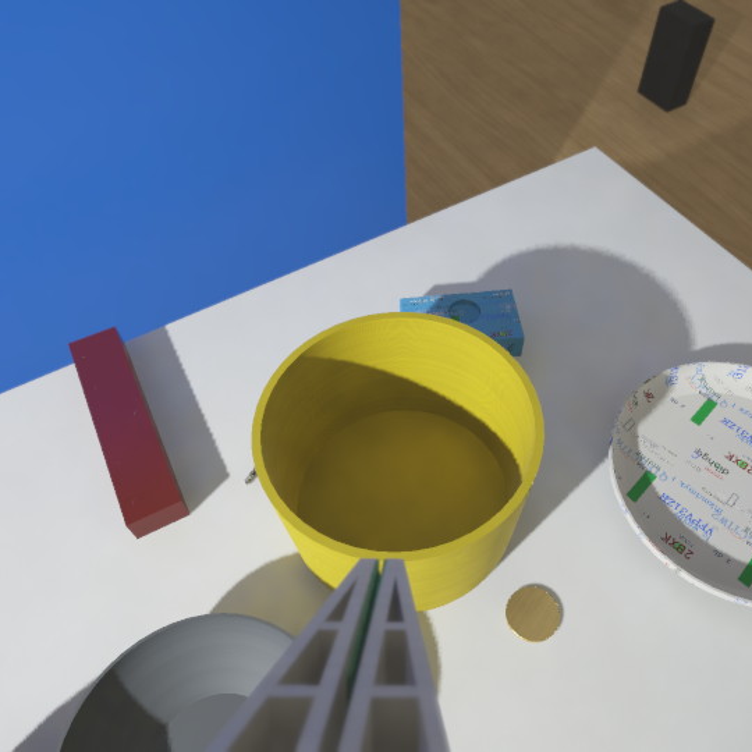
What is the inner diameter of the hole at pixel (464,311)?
Approximately 2 centimeters.

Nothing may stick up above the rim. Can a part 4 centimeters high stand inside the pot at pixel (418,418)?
Yes.

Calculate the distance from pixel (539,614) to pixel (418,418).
Approximately 12 centimeters.

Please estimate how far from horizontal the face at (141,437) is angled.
Approximately 0 deg.

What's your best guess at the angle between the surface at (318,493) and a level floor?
Approximately 0 deg.

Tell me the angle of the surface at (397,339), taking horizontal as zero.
Approximately 87 deg.

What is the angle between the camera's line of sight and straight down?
Approximately 36 deg.

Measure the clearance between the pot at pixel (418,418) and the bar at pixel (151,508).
Approximately 5 centimeters.

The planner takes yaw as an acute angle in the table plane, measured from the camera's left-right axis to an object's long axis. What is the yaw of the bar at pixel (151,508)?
Approximately 63 deg.

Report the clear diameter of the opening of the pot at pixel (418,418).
Approximately 12 centimeters.

